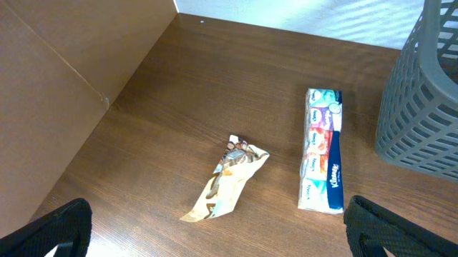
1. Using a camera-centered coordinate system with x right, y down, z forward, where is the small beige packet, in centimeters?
(2.9, 5.9, 48.0)
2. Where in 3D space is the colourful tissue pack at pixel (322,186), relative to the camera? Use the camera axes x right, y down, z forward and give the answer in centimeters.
(17.1, 10.7, 43.1)
